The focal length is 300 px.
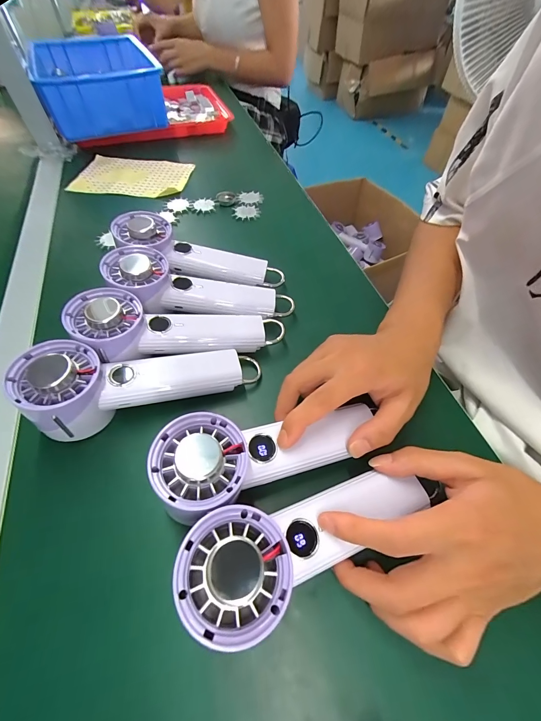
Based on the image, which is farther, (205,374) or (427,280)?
(427,280)

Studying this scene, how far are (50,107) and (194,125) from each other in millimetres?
235

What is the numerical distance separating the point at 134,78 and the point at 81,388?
21.19 inches

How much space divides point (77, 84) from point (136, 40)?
6.99 inches

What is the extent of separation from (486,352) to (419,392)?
14.9 centimetres

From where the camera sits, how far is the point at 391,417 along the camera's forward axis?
23.2 cm

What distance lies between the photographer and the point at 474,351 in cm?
34.1

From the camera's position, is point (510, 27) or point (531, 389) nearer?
point (531, 389)

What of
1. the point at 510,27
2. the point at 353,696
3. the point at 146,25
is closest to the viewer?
the point at 353,696

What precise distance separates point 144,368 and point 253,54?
0.976 metres

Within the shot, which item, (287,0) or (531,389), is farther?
(287,0)

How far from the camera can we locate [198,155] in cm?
59.9

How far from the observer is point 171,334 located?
283mm

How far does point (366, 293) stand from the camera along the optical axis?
0.381m

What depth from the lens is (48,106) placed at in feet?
1.585

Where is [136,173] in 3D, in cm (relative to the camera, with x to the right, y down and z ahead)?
(-23.2, -32.4, 52.0)

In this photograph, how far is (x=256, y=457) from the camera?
0.719 ft

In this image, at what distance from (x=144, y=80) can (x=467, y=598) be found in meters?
0.743

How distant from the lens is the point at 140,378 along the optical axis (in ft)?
0.833

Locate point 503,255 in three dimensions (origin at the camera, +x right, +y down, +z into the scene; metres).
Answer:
(0.215, -0.097, 0.277)

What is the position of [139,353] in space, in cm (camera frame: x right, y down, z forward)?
(-12.3, -0.7, 28.2)

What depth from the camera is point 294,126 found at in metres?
1.016

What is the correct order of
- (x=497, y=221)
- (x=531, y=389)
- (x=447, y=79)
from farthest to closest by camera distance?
(x=447, y=79), (x=531, y=389), (x=497, y=221)
